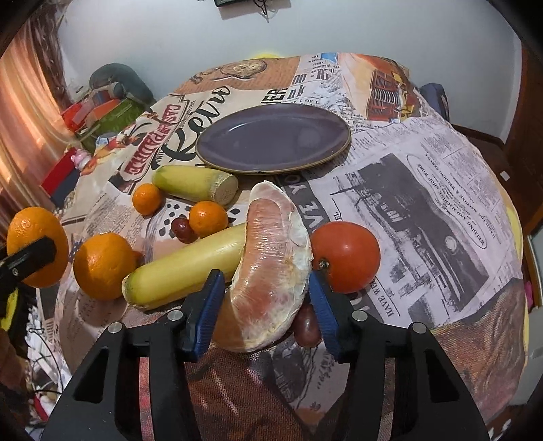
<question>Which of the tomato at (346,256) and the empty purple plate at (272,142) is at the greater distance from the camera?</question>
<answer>the empty purple plate</answer>
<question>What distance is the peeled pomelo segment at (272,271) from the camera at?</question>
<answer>~11.6 cm</answer>
